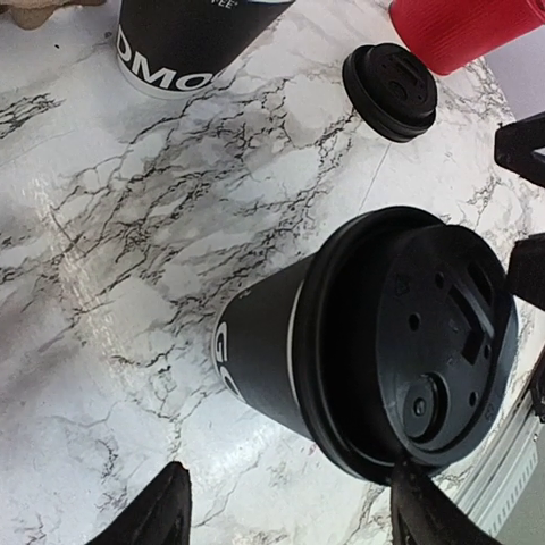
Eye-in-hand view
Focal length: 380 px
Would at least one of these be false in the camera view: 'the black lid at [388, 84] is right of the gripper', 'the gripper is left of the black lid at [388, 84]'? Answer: no
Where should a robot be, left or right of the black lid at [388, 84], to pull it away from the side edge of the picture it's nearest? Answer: left
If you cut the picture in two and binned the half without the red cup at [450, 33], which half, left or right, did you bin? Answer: left
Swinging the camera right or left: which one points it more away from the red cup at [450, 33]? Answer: left
